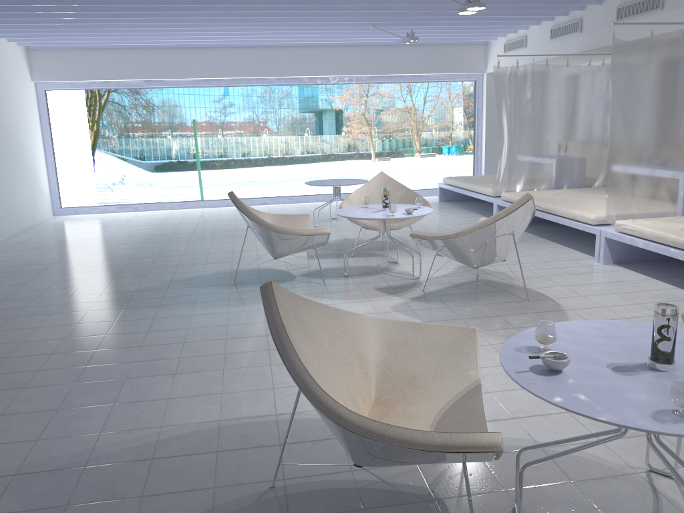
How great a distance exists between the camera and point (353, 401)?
6.70ft

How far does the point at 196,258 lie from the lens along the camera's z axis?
19.2 ft

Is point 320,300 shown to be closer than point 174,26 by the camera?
Yes

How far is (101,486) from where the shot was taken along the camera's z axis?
215 centimetres

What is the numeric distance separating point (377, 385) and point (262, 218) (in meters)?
3.20

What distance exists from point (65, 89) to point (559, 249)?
7425 millimetres

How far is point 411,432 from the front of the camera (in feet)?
5.01

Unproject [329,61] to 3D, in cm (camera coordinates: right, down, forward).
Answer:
(-19, -305, 928)

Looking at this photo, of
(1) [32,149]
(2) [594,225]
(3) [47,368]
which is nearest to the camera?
(3) [47,368]

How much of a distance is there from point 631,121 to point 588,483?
12.4ft

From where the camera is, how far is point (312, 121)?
36.6ft

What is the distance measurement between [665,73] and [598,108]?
7.65 ft

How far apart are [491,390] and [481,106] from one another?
799 cm

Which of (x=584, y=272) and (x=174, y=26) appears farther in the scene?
(x=174, y=26)

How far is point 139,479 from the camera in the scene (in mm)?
2185

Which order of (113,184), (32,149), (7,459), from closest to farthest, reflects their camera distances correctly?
(7,459)
(32,149)
(113,184)

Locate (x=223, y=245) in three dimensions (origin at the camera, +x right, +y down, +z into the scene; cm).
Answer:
(-130, -12, 648)

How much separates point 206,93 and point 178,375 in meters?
8.61

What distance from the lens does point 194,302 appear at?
4377mm

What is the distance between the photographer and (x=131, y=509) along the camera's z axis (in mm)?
2009

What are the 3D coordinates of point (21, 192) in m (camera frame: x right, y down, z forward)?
(-4.32, -0.86, 7.98)

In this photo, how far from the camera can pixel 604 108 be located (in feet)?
23.7

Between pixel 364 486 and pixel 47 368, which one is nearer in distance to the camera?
pixel 364 486
